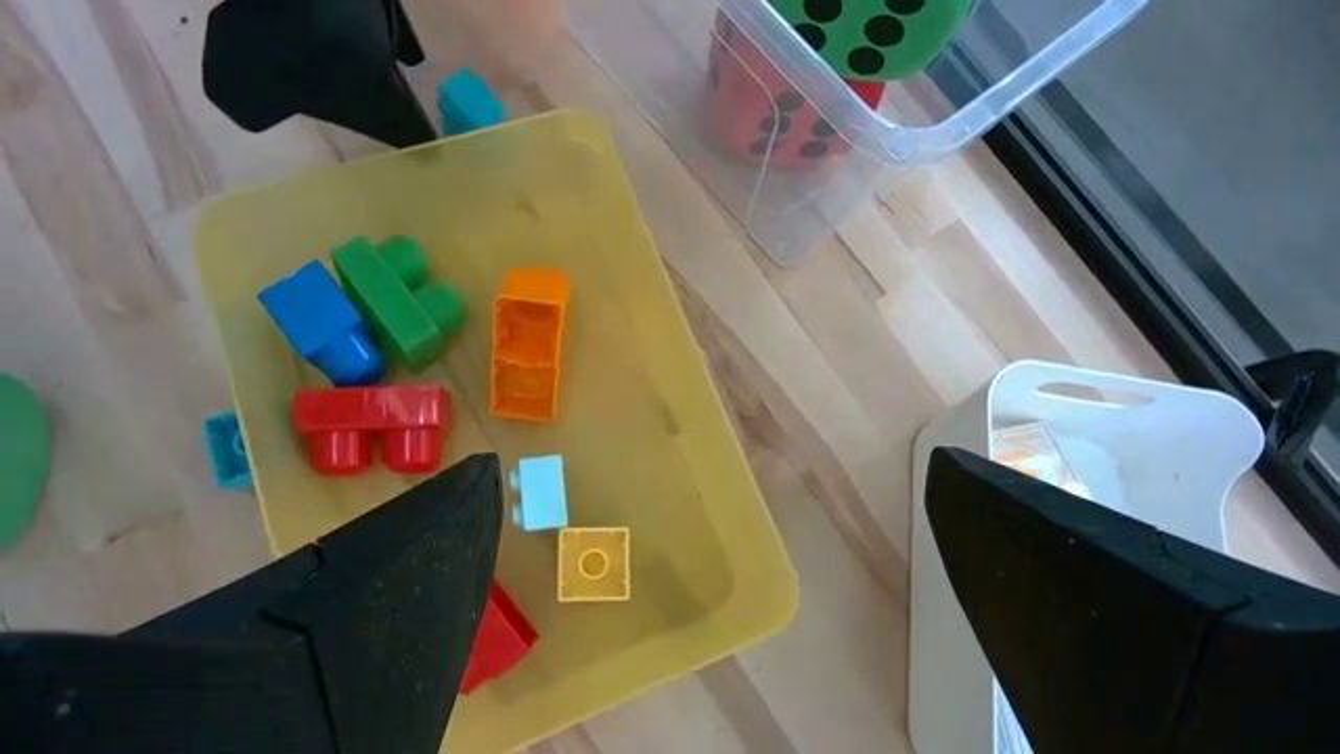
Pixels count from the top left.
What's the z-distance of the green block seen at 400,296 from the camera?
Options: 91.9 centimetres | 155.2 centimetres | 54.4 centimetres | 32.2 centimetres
32.2 centimetres

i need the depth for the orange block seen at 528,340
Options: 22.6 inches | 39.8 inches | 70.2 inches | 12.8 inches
12.8 inches

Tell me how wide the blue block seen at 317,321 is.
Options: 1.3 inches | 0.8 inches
1.3 inches

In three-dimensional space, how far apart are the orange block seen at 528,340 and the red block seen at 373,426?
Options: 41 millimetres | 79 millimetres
79 millimetres

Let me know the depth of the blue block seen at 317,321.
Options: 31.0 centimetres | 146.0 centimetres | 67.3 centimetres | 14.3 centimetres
31.0 centimetres

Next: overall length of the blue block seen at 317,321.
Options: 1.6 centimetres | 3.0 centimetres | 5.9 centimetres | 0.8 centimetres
5.9 centimetres

